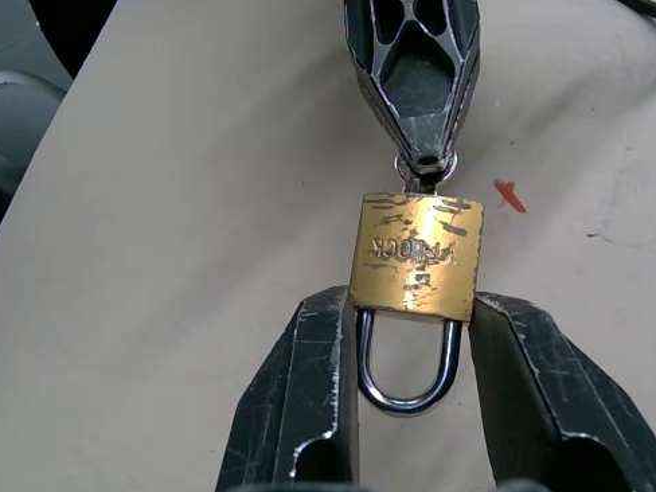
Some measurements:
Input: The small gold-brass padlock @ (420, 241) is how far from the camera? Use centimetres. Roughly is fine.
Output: Around 10 centimetres
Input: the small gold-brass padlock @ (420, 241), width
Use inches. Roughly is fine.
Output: Around 1 inch
